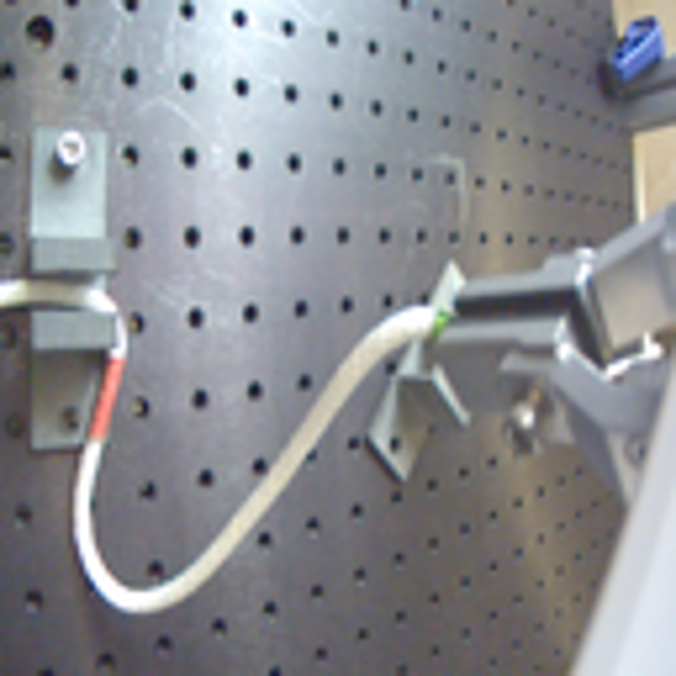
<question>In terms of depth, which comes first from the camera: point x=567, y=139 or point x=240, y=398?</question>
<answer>point x=240, y=398</answer>
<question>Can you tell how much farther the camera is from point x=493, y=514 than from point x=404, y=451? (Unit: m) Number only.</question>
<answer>0.048</answer>
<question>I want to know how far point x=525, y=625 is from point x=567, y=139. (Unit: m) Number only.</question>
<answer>0.261</answer>
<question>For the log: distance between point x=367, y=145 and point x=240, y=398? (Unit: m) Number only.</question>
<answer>0.113</answer>
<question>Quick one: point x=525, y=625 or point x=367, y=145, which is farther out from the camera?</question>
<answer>point x=525, y=625</answer>
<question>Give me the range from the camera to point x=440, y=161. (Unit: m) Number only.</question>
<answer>0.299</answer>
